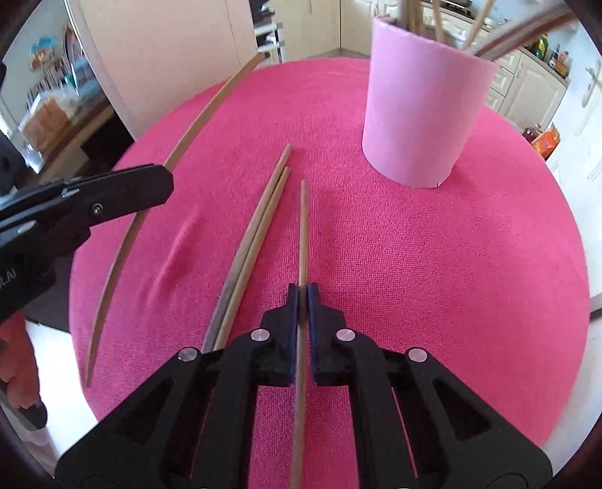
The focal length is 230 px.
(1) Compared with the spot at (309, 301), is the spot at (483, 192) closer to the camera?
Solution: No
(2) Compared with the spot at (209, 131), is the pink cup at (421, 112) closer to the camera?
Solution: Yes
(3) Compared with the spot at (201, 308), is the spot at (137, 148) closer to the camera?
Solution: No
